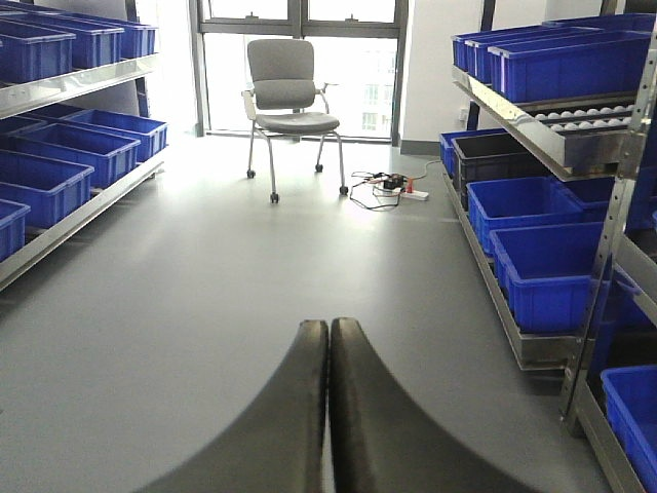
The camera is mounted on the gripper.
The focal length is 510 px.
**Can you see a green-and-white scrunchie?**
No

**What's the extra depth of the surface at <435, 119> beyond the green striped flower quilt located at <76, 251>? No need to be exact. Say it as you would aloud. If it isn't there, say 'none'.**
none

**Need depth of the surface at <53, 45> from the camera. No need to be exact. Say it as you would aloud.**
One hundred ninety-five centimetres

